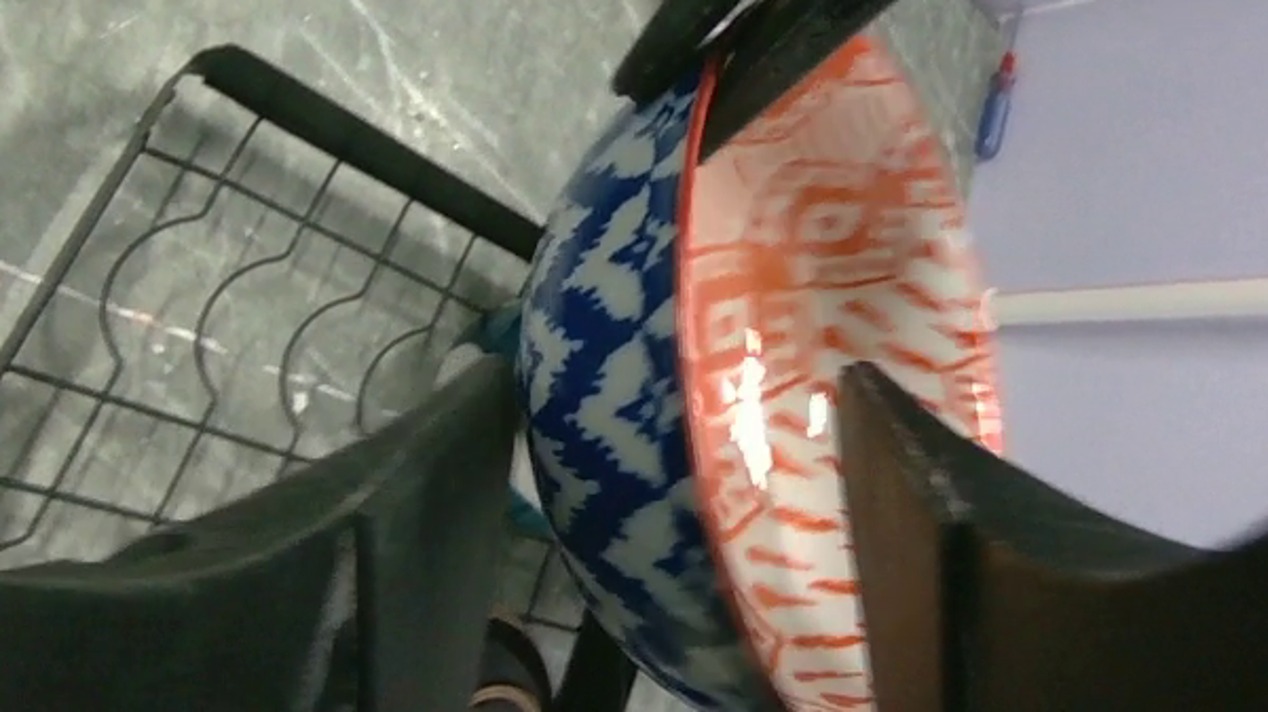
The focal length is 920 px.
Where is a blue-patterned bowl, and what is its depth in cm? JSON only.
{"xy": [599, 303], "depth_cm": 10.4}
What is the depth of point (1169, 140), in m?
0.69
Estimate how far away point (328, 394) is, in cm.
40.9
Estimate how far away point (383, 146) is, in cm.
36.3
